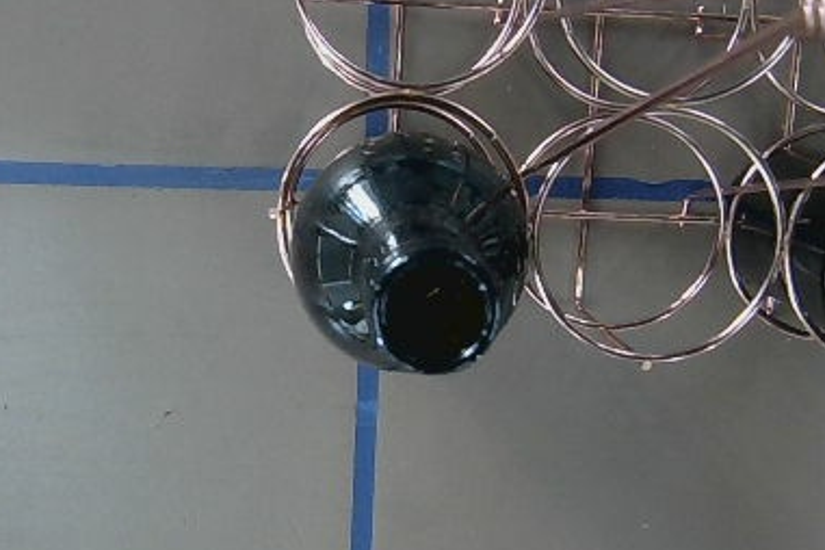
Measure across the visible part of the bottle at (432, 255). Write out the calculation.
Physical size ≈ 6.8 cm
Edges: (293, 236), (525, 269)
Apparent size = √((525 − 293)² + (269 − 236)²) = 234 px
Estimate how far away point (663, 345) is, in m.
0.457
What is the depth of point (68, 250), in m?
0.453
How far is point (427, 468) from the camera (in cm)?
46.9
